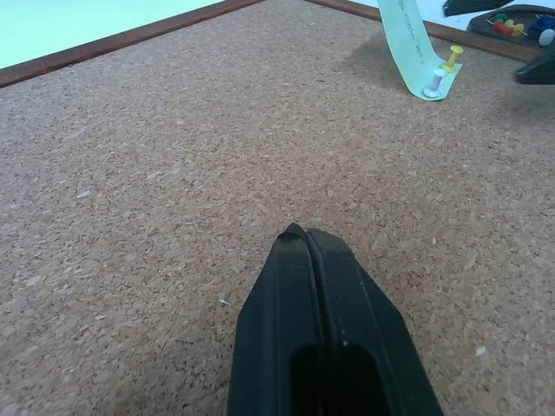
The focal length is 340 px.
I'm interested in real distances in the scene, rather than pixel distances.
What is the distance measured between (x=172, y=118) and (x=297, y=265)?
4.30 inches

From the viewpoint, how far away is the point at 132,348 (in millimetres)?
86

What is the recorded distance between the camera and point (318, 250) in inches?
3.28

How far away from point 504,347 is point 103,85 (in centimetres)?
20.4

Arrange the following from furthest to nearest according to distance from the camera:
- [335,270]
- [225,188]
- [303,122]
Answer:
[303,122] → [225,188] → [335,270]

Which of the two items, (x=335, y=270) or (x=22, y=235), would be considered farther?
(x=22, y=235)

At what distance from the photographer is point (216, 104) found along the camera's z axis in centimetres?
16.5

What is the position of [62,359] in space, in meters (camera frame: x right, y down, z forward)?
(-0.054, 0.037, 0.084)

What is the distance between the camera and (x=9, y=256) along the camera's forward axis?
4.12 inches

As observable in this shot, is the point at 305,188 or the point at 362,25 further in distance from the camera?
the point at 362,25

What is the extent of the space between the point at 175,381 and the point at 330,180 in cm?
8.4

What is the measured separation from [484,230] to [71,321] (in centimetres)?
12.9

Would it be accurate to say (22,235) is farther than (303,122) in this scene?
No

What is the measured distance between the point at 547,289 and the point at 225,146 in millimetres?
121

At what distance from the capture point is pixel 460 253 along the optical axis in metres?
0.11

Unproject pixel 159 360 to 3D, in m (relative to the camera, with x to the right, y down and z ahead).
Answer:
(-0.029, 0.037, 0.084)

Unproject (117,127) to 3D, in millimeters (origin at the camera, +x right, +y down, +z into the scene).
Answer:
(-72, -38, 151)

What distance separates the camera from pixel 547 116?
0.16 metres

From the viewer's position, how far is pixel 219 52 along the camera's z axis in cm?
20.6

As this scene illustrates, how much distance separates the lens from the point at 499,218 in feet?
0.38

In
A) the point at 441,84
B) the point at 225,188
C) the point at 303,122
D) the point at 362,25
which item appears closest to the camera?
the point at 225,188

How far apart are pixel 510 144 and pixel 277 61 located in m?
0.13

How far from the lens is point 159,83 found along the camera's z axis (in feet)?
0.59
